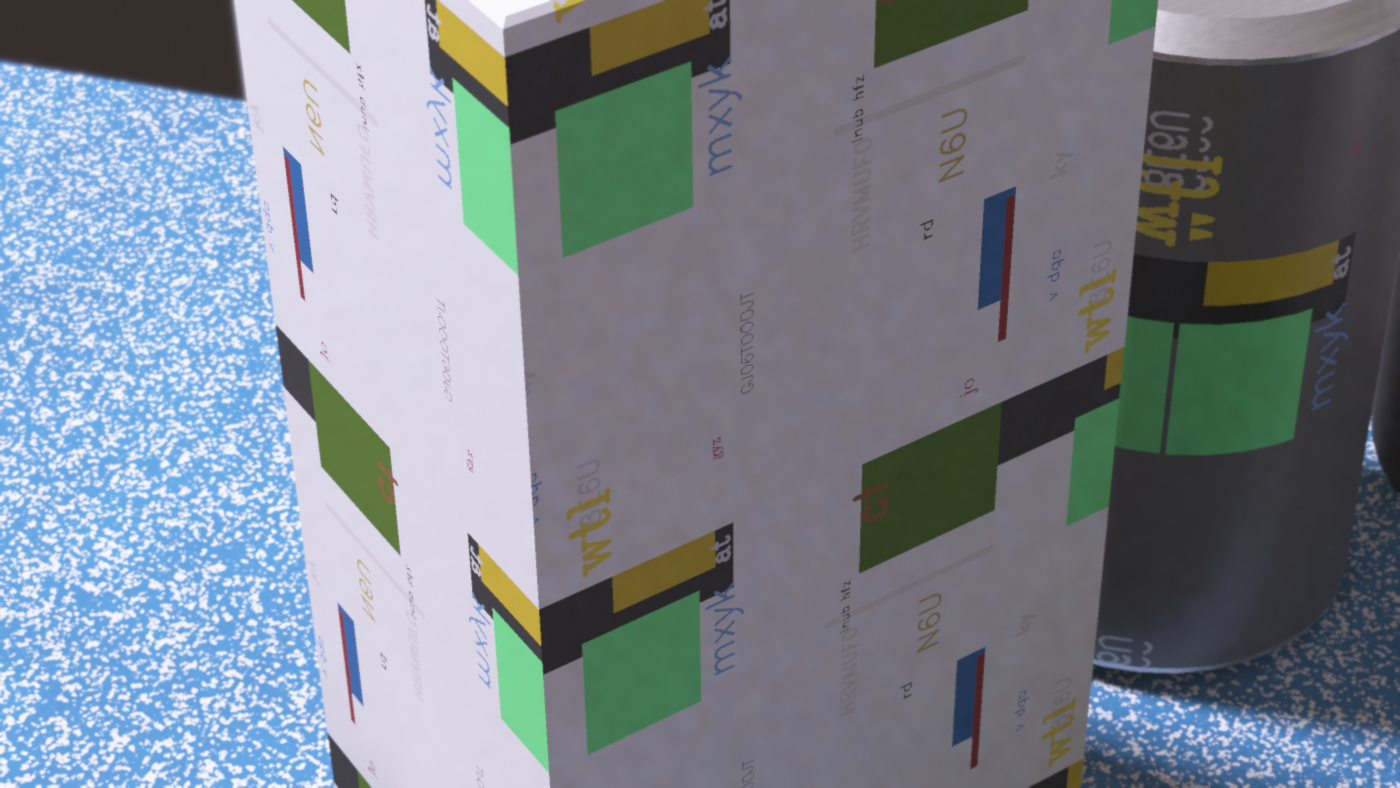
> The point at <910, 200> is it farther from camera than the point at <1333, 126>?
No.
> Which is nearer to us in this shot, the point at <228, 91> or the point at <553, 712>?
The point at <553, 712> is in front.
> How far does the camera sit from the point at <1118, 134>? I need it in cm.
Close to 34.7cm.
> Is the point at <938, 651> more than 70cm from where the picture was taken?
No.
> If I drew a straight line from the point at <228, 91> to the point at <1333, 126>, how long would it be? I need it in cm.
Straight line: 200.8cm.
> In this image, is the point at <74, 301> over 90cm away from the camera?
No.
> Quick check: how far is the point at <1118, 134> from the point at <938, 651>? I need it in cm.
Somewhere around 7.5cm.
